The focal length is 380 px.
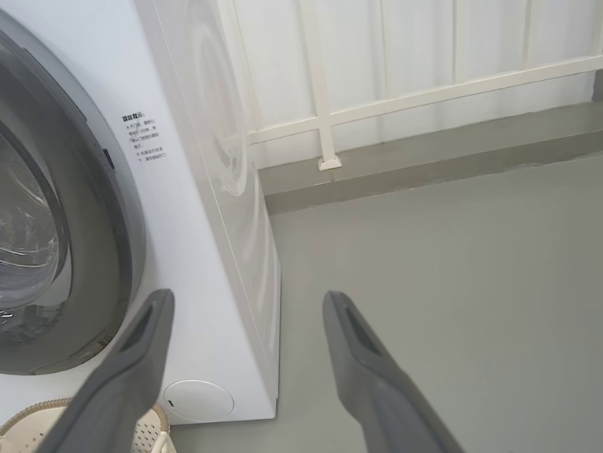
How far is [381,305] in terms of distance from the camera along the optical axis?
81.6 cm

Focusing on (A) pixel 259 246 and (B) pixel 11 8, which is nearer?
(B) pixel 11 8

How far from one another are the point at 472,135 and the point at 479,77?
0.172 m

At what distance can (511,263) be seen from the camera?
0.869m

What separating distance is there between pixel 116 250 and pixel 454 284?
0.695 meters

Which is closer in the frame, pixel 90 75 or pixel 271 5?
pixel 90 75

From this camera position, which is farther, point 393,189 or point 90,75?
point 393,189

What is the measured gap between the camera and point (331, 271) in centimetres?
95.0

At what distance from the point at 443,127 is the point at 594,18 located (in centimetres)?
46.6

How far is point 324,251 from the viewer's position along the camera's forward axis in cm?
103.5

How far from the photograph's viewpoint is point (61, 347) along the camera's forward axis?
438 millimetres

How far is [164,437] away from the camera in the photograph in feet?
1.441

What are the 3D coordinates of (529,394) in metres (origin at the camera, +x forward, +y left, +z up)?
(0.592, -0.336, -0.249)

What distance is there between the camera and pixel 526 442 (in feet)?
1.731

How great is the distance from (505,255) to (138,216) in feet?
2.613

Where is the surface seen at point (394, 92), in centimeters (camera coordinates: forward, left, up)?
(132.4, -28.4, 42.0)

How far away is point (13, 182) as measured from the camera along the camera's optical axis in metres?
0.413

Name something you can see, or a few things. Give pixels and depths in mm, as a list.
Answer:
- door [106, 217]: 345 mm
- white railing [437, 86]: 1316 mm
